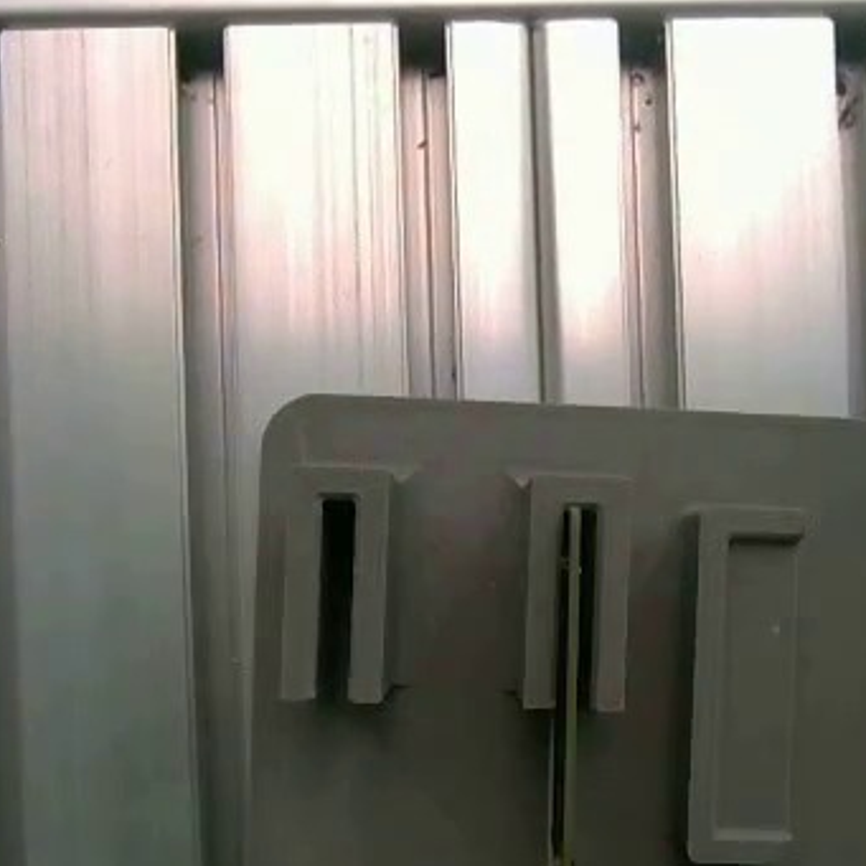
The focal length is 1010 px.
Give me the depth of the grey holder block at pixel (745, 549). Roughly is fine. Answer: 165 mm
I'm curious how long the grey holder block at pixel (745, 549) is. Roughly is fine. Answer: 57 mm
